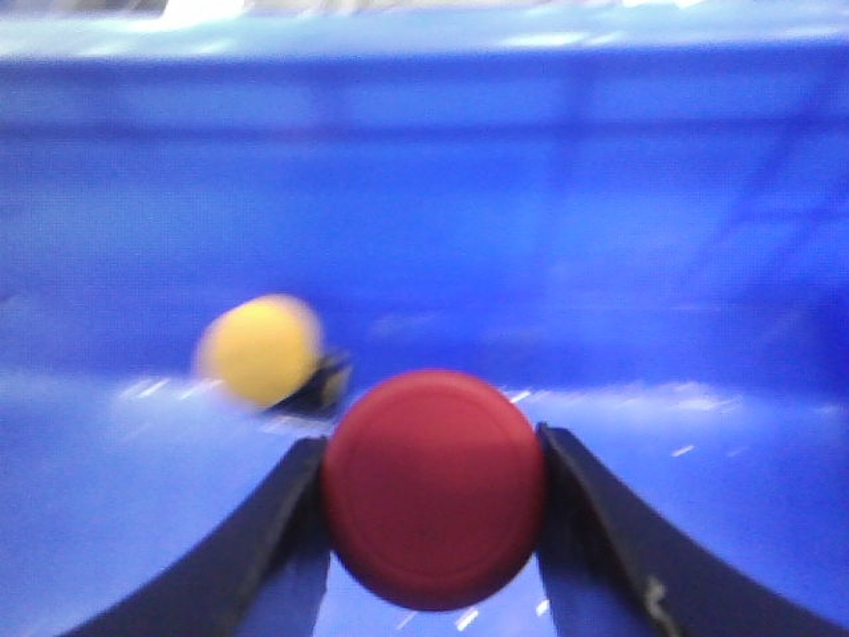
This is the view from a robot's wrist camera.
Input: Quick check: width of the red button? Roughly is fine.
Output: Roughly 3 cm
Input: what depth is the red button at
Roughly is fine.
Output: Roughly 10 cm
